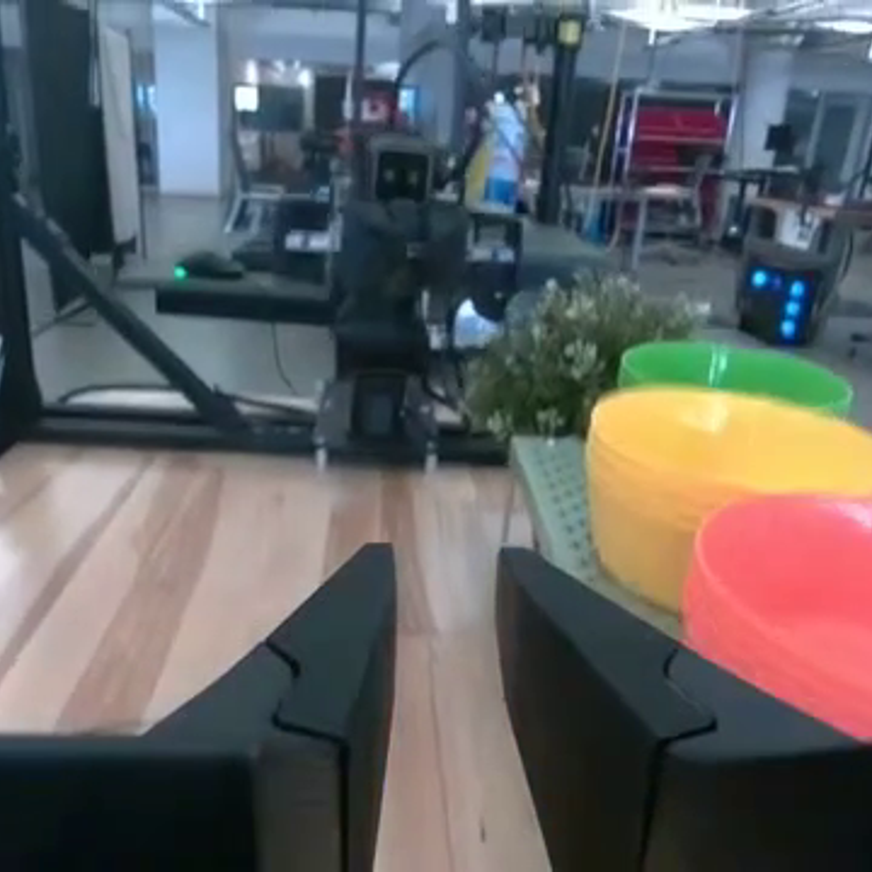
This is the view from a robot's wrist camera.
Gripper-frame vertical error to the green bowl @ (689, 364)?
6.5cm down

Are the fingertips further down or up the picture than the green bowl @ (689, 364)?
down

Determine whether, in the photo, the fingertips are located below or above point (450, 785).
above

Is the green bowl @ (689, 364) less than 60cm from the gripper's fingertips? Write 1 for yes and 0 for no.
1

